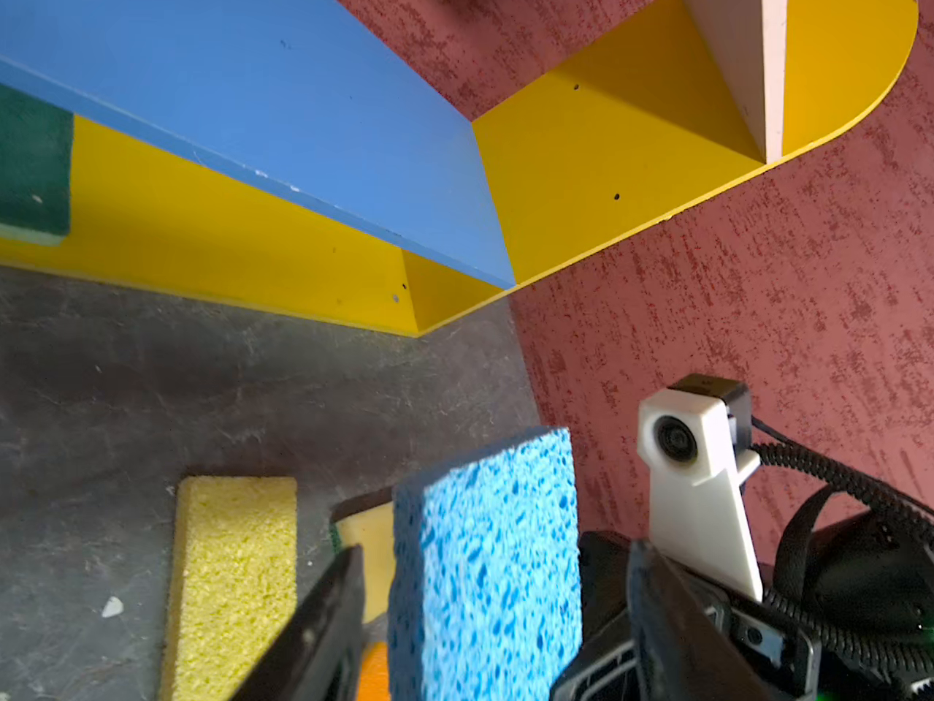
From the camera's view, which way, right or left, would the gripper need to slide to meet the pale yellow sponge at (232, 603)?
left
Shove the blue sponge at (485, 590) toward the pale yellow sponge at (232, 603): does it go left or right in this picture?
left
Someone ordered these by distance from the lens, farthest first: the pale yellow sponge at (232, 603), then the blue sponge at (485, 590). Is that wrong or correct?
correct
